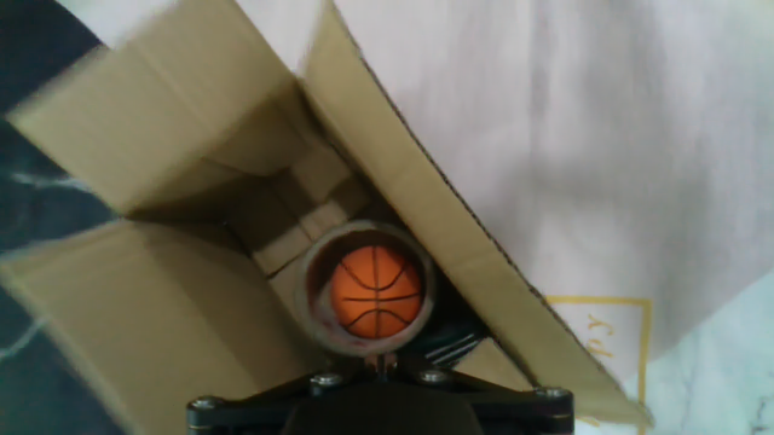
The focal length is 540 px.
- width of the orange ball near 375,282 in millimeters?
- 55 mm
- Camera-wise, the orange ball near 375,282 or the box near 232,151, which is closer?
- the box
